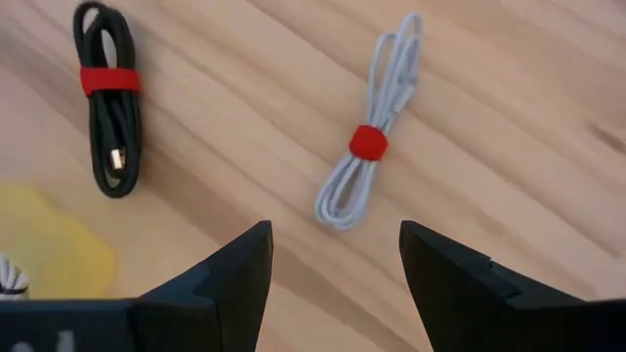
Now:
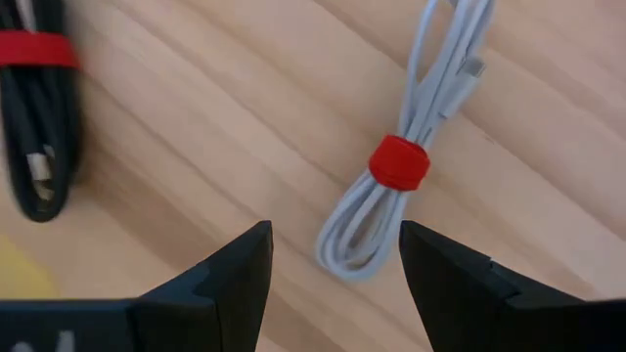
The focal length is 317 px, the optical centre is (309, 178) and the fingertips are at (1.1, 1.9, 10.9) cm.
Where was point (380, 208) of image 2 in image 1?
[357, 178]
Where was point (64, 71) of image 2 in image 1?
[134, 93]
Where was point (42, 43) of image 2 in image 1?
[118, 75]
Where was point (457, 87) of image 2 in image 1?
[401, 93]
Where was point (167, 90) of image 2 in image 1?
[205, 104]
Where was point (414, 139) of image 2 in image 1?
[375, 125]
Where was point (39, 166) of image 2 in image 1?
[117, 159]
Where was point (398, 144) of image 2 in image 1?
[365, 130]
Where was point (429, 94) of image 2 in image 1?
[383, 97]
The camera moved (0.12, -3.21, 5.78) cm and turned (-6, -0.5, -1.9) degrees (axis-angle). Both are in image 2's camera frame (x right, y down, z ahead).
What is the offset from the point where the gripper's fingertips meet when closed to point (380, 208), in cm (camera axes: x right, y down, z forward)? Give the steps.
In image 1: (357, 178)
Lens distortion: small
With the camera's turn undone = (357, 178) rotated by (6, 0.5, 1.9) degrees = (361, 146)
Shift in y = 146 - 208 = -62 px
Pixels from centre = 146 - 178 = -32 px
Depth = (focal length * move down - pixels from centre * move ahead) / shift = (317 * (-3.21) - (-32) * 5.78) / (-62) = (-1017.57 - (-184.96)) / (-62) = -832.61 / (-62) = 13.4 cm
Right of the camera = (x - centre x) * depth / focal length = (380 - 309) * 13.4 / 317 = 3.0 cm
Down from the camera = (y - centre y) * depth / focal length = (208 - 178) * 13.4 / 317 = 1.3 cm
Offset = (right, down, depth) - fingertips = (3.0, 1.3, 13.4) - (1.1, 1.9, 10.9) = (1.9, -0.6, 2.5) cm
Between the fingers? no
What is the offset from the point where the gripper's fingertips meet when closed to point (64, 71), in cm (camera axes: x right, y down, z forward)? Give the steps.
In image 1: (134, 93)
Lens distortion: small
With the camera's turn undone = (134, 93) rotated by (6, 0.5, 1.9) degrees = (135, 51)
Shift in x = 135 - 64 = 71 px
Pixels from centre = 135 - 309 = -174 px
Depth = (focal length * move right - pixels from centre * move ahead) / shift = (317 * 0.12 - (-174) * 5.78) / 71 = (38.04 - (-1005.72)) / 71 = 1043.76 / 71 = 14.7 cm
Right of the camera: about -11.5 cm
Down from the camera: about -5.1 cm
Offset = (right, down, depth) - fingertips = (-11.5, -5.1, 14.7) - (1.1, 1.9, 10.9) = (-12.6, -7.0, 3.8) cm
Between the fingers? no
